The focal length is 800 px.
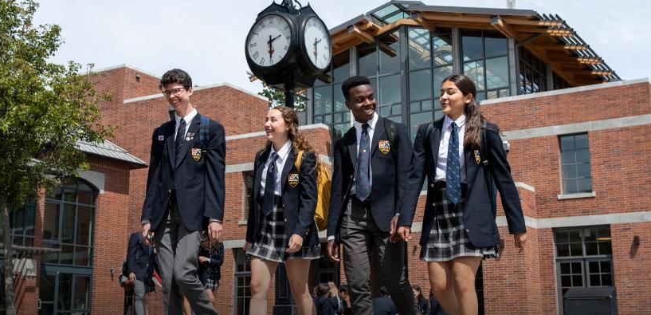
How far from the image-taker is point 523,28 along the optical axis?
98.8 feet

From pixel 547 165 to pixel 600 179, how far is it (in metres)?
1.84

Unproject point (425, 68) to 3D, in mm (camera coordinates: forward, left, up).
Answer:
(32989, -4118, 3657)

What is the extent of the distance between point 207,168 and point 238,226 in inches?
985

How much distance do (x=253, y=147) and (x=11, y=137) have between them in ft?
32.3

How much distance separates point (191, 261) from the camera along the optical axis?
5764 millimetres

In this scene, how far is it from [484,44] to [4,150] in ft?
60.4

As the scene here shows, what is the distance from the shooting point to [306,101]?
37431 mm

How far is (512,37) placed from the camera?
3076 cm

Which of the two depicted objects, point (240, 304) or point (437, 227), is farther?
point (240, 304)

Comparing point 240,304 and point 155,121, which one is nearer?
point 240,304

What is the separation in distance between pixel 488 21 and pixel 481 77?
7.65 feet

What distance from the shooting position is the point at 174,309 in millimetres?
5810

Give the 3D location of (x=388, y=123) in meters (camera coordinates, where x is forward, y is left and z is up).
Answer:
(6.36, -0.50, 0.27)

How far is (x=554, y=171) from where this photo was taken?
27464 millimetres

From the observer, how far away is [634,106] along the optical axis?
86.9ft

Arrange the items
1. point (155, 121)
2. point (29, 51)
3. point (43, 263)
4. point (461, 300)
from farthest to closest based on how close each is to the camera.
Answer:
1. point (155, 121)
2. point (43, 263)
3. point (29, 51)
4. point (461, 300)

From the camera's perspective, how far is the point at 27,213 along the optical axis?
29671 mm

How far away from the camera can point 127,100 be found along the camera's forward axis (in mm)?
39535

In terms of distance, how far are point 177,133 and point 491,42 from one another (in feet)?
88.8

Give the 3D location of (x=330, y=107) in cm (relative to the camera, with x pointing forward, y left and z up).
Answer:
(3475, -21, 219)

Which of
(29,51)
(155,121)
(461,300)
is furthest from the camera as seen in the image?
(155,121)

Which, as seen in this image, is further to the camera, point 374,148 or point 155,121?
point 155,121
